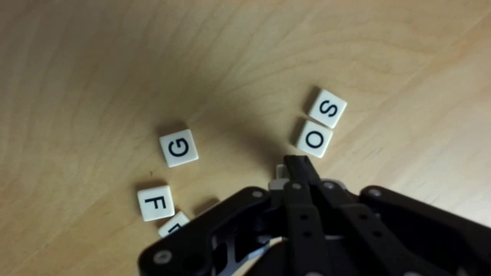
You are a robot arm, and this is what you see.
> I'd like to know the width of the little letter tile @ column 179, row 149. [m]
The little letter tile @ column 179, row 149: about 0.019 metres.
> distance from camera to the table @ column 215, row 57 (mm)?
165 millimetres.
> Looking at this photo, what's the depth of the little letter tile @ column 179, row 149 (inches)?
The camera is 6.4 inches from the little letter tile @ column 179, row 149.
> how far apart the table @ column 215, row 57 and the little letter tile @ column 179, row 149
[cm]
Somewhere around 5.8 centimetres.
